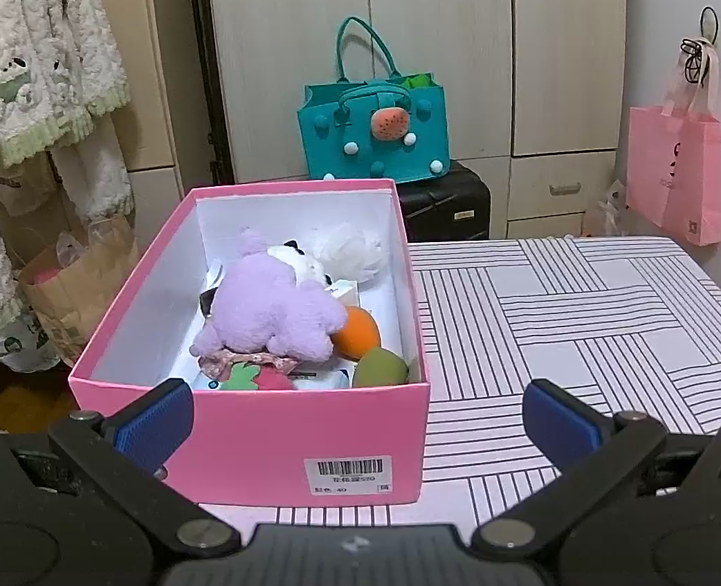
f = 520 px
By how much does the camera's distance to the black suitcase at pixel x=446, y=206 exceed its distance to the pink box at pixel x=271, y=437 (inches)? Tell me briefly. Answer: 32.0 inches behind.
Let me know the depth of the spot at pixel x=473, y=302. I need it in inches. Tell me briefly. Answer: It's 20.1 inches away.
Tell me the distance from the camera to the fluffy white robe at pixel x=0, y=63. I need it in inches. Tell me briefly. Answer: It's roughly 27.7 inches from the lens.
camera distance: the white fluffy ball at pixel x=350, y=247 less than the spot at pixel x=610, y=58? Answer: yes
So is the teal felt bag at pixel x=375, y=127 further from the camera than 77 inches, would you say? Answer: no
How far does the striped table at pixel x=589, y=320 lie from the point of view of this shot (inches)? Tell me briefly. Answer: Roughly 18.6 inches.
